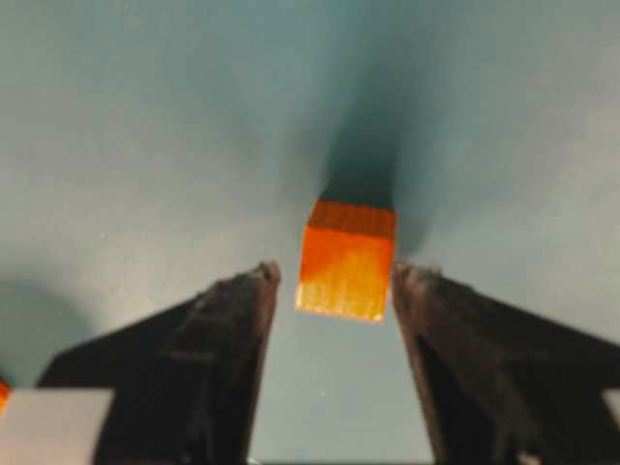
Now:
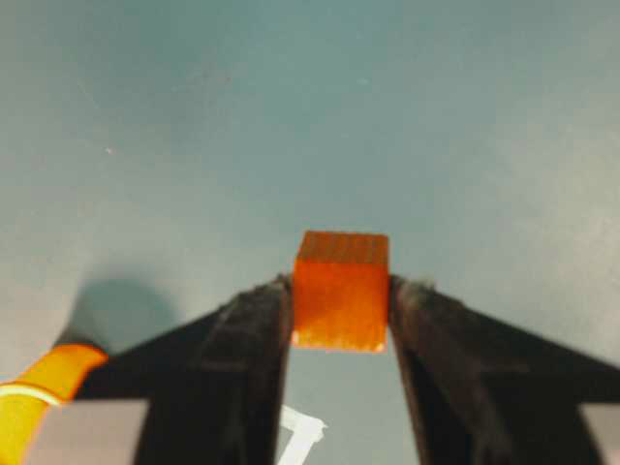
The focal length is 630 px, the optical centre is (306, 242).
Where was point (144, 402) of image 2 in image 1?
on the gripper
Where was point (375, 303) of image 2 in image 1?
moved
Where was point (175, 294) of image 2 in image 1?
hidden
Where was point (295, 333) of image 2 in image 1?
moved
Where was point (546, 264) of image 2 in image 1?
out of view
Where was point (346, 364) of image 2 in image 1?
out of view
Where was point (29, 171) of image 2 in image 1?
out of view
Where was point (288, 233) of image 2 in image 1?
hidden
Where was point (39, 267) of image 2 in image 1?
out of view
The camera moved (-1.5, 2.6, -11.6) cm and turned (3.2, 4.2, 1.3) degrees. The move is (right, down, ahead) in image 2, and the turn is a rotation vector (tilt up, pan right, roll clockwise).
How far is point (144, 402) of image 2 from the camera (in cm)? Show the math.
In image 1: it moves with the camera, so can't triangulate
Depth ≈ 8.0 cm
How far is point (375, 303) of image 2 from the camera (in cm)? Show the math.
In image 1: it moved, so can't triangulate
Depth ≈ 13.6 cm
